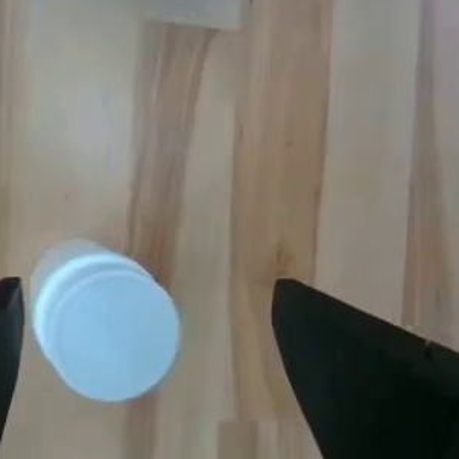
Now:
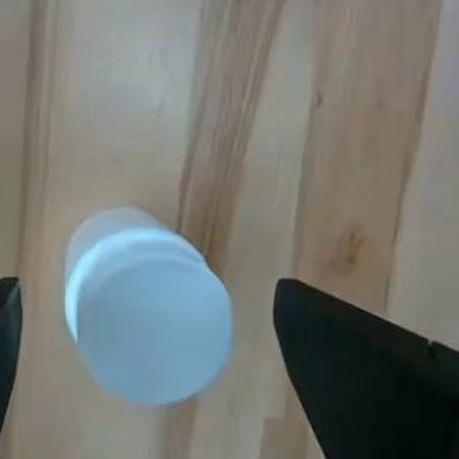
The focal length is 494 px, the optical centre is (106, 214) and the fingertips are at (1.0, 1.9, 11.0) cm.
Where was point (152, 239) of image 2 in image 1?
[109, 260]
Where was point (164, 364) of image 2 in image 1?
[124, 361]
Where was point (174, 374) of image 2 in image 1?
[132, 372]
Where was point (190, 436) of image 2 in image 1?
[152, 438]
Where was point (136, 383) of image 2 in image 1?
[101, 380]
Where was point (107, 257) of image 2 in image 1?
[71, 275]
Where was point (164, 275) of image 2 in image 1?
[120, 289]
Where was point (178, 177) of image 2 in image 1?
[125, 210]
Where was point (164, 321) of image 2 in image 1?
[122, 326]
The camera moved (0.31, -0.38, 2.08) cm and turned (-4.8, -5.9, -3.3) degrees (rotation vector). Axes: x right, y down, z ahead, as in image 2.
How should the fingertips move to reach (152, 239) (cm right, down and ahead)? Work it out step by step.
Match in image 1: (109, 260)
Lens distortion: small
With the camera's turn undone = (109, 260) rotated by (4.8, 5.9, 3.3) degrees = (158, 220)
Shift in y = 220 - 239 = -19 px
Pixels from centre = 220 - 214 = 6 px
Depth = (focal length * move down - pixels from centre * move ahead) / shift = (494 * (-0.38) - 6 * 2.08) / (-19) = (-187.72 - 12.48) / (-19) = -200.2 / (-19) = 10.5 cm
Right of the camera = (x - centre x) * depth / focal length = (152 - 106) * 10.5 / 494 = 1.0 cm
Down from the camera = (y - centre y) * depth / focal length = (239 - 214) * 10.5 / 494 = 0.5 cm
From the fingertips = (right, down, depth) - fingertips = (1.0, 0.5, 10.5) - (1.0, 1.9, 11.0) = (0.0, -1.4, -0.5) cm
Would closing now pinch that exact spot? maybe
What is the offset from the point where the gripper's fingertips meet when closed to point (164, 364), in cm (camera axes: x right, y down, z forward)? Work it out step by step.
Match in image 1: (124, 361)
Lens distortion: small
With the camera's turn undone = (124, 361) rotated by (4.8, 5.9, 3.3) degrees = (167, 320)
Shift in y = 320 - 364 = -44 px
Pixels from centre = 320 - 214 = 106 px
Depth = (focal length * move down - pixels from centre * move ahead) / shift = (494 * (-0.38) - 106 * 2.08) / (-44) = (-187.72 - 220.48) / (-44) = -408.2 / (-44) = 9.3 cm
Right of the camera = (x - centre x) * depth / focal length = (164 - 106) * 9.3 / 494 = 1.1 cm
Down from the camera = (y - centre y) * depth / focal length = (364 - 214) * 9.3 / 494 = 2.8 cm
From the fingertips = (right, down, depth) - fingertips = (1.1, 2.8, 9.3) - (1.0, 1.9, 11.0) = (0.1, 0.9, -1.7) cm
Would closing now pinch that exact spot? yes
